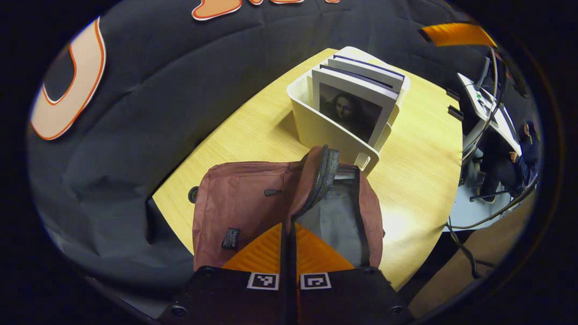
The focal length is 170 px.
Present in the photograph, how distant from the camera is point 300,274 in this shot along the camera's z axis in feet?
0.23

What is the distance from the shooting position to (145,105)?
0.26 m

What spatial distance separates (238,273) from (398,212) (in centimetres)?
42.4

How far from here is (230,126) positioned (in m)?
0.53

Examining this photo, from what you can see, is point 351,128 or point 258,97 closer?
point 351,128

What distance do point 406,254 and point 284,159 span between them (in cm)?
44.3

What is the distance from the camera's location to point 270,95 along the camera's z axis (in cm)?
57.5

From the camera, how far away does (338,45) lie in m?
0.74

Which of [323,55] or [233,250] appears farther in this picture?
[323,55]

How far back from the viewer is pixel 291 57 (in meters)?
0.55

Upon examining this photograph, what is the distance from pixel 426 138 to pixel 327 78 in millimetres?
433

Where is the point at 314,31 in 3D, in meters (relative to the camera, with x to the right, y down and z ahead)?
(0.112, -0.610, 0.505)

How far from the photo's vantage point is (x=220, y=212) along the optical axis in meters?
0.30

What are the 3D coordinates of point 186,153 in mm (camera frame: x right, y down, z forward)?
(-322, -29, 472)

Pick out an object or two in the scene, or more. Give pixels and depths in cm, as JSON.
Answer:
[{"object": "rust-red fabric schoolbag", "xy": [240, 203], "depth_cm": 31.1}]

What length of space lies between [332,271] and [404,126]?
57.6cm

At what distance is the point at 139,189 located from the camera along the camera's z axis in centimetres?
37.3

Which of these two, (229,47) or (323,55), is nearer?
(229,47)
